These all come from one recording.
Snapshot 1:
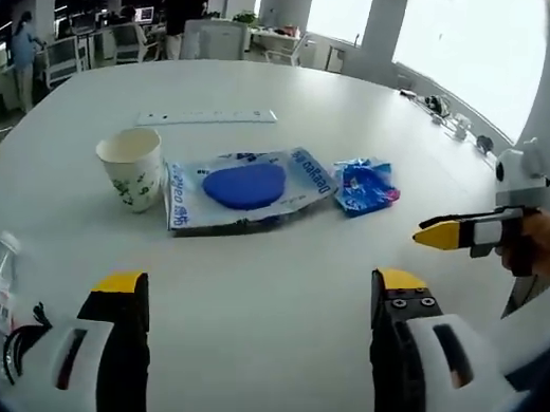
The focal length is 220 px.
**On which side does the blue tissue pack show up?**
right

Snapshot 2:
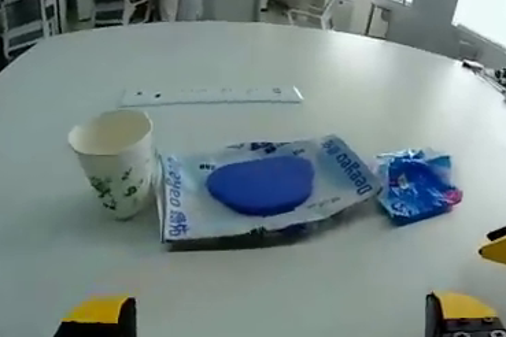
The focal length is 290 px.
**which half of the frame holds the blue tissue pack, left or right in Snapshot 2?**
right

